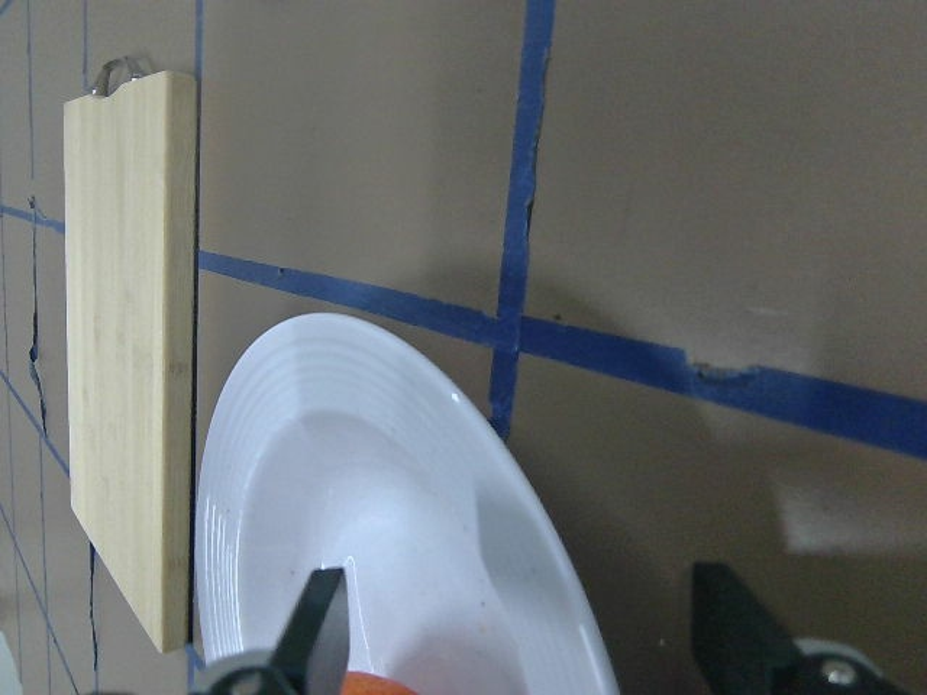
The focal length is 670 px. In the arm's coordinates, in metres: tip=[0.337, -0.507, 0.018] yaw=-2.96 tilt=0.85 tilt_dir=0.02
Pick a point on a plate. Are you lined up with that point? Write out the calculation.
Plate: at (349, 456)
Going straight down, the gripper lands at: (568, 571)
Offset right in the picture ≈ -0.077 m
Offset up in the picture ≈ 0.023 m
Picture right, in the arm's axes = (cos(yaw), sin(yaw)) = (cos(-2.96), sin(-2.96)) = (-0.984, -0.181)
Picture up, in the arm's axes = (-sin(yaw), cos(yaw)) = (0.181, -0.984)
Move = offset right · picture right + offset up · picture up = -0.077 · (-0.984, -0.181) + 0.023 · (0.181, -0.984) = (0.080, -0.009) m
Goal = tip + move = (0.337, -0.507) + (0.080, -0.009) = (0.417, -0.516) m
Length of the move = √(0.080² + (-0.009)²) = 0.081 m
Lined up (within 0.02 m)? 0.081 ≥ 0.02, so no
